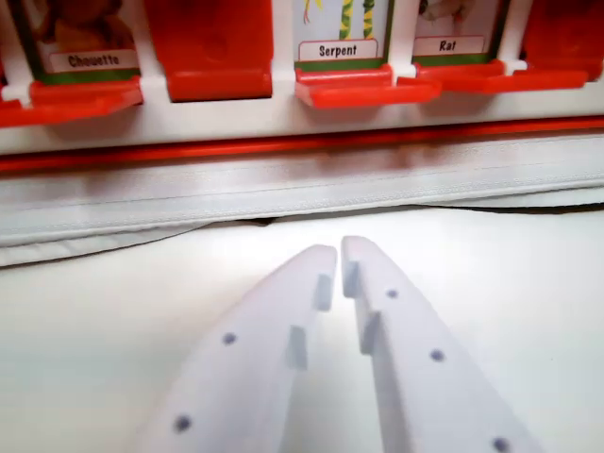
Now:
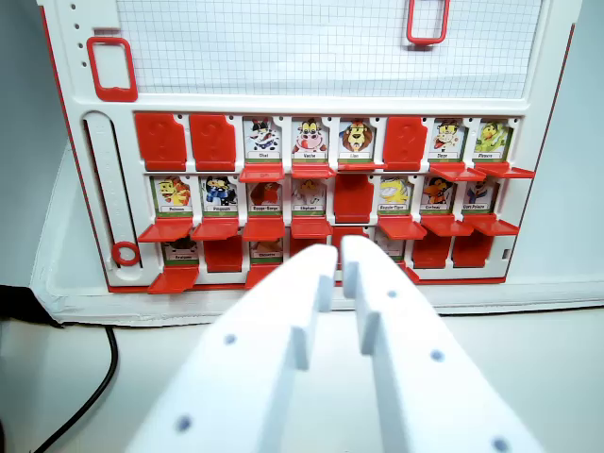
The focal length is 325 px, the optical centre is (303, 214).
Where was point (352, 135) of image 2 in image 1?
out of view
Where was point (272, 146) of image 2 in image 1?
out of view
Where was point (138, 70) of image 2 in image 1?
out of view
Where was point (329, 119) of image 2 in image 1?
out of view
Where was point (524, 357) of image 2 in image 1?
out of view
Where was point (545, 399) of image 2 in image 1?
out of view
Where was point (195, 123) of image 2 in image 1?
out of view
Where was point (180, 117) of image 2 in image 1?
out of view
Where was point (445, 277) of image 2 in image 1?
[588, 111]
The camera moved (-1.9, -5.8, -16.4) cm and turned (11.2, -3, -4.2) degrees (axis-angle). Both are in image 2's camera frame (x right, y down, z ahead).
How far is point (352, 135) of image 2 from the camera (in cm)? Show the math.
In image 1: out of view, so can't triangulate
Depth by eye ≈ 22.8 cm
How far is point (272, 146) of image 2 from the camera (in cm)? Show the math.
In image 1: out of view, so can't triangulate
Depth by eye ≈ 22.6 cm
